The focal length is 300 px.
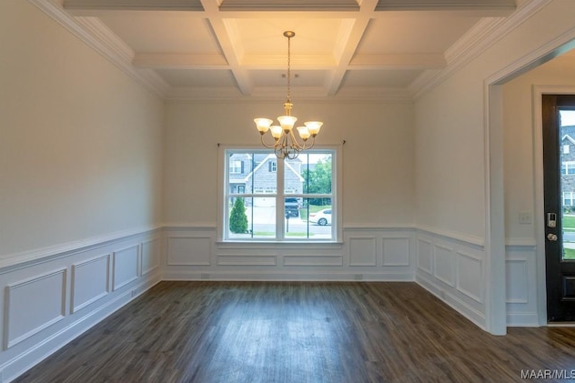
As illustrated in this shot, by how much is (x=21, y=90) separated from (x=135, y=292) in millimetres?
2673

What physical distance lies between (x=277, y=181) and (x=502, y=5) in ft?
11.1

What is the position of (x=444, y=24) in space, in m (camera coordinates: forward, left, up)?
(2.93, -1.52, 1.62)

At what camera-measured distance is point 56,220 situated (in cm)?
257

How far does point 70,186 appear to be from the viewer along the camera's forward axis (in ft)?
9.01

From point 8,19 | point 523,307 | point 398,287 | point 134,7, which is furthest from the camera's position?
point 398,287

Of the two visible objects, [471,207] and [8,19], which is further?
[471,207]

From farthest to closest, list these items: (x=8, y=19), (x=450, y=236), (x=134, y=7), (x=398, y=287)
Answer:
(x=398, y=287) > (x=450, y=236) > (x=134, y=7) > (x=8, y=19)

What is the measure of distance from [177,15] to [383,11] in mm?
1763

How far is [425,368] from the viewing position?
2346 millimetres

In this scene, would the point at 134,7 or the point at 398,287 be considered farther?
the point at 398,287

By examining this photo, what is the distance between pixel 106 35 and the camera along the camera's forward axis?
3.10 m

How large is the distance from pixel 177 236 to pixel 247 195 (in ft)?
4.14

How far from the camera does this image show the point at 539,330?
2.98m

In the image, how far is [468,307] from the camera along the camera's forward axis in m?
3.31

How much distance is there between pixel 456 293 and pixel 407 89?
298 cm

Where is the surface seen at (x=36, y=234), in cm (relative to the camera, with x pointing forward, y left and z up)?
(237, 196, -33)

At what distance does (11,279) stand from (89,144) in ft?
4.57

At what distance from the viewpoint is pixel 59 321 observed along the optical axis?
2.63 metres

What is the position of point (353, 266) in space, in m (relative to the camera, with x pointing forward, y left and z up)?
(4.75, -1.04, -1.18)

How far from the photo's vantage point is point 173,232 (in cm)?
476

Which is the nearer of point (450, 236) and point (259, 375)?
point (259, 375)

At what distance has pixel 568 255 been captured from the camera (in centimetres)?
311
